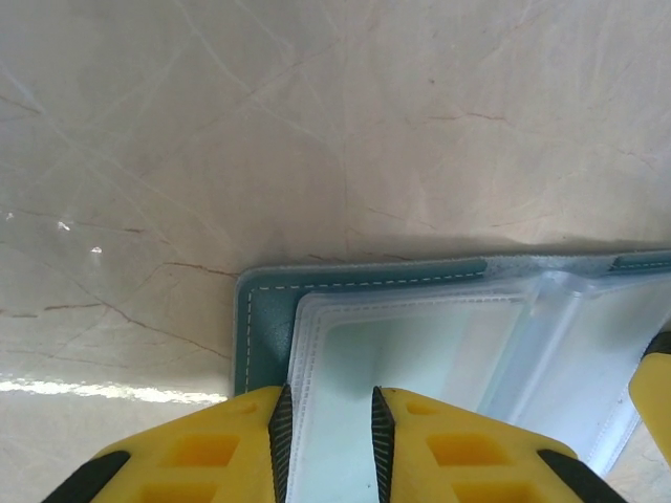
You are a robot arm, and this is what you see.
forward reach from the jaw tips to the card holder located at column 257, row 315 (cm) = 0.6
the card holder located at column 257, row 315 lateral displacement from the fingertips (cm) = 1.6 left
TCP vertical move in camera frame for the card holder located at column 257, row 315 = up
